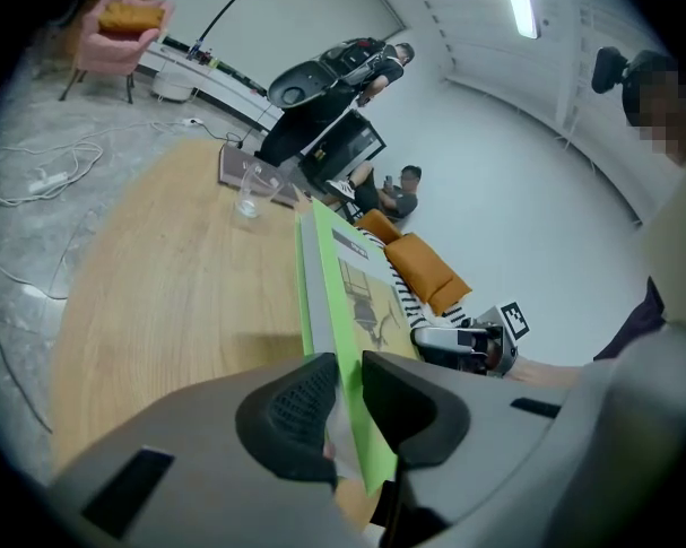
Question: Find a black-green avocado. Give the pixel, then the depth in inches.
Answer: not visible

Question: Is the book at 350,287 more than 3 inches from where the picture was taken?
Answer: yes

